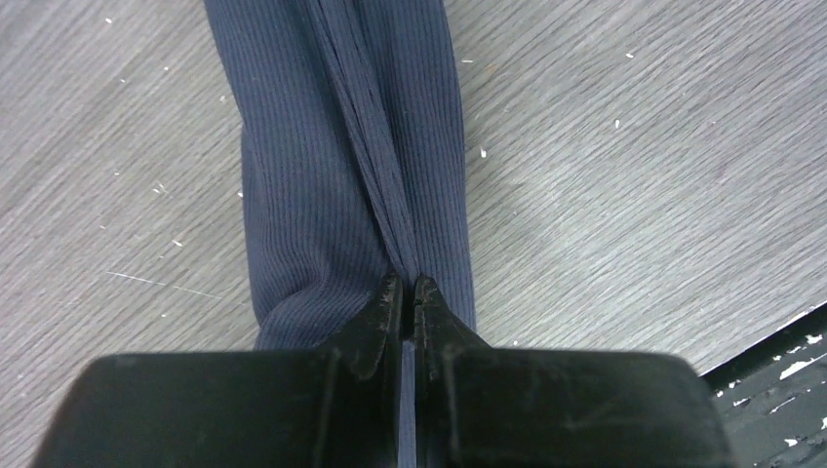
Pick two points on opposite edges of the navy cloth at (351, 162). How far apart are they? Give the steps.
Actual span ~ 7.8 cm
Endpoints: (241, 175), (463, 149)
Span in the image = sqrt((463 - 241)**2 + (175 - 149)**2) = 224 px
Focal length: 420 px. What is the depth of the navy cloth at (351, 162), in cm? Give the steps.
Distance from the camera = focal length * actual span / span in the image = 420 * 7.8 / 224 = 14.6 cm
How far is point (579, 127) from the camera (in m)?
0.154
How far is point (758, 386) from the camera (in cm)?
17.2
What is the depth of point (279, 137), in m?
0.140
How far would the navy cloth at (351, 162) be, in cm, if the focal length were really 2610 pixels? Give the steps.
Distance from the camera = focal length * actual span / span in the image = 2610 * 7.8 / 224 = 90.9 cm
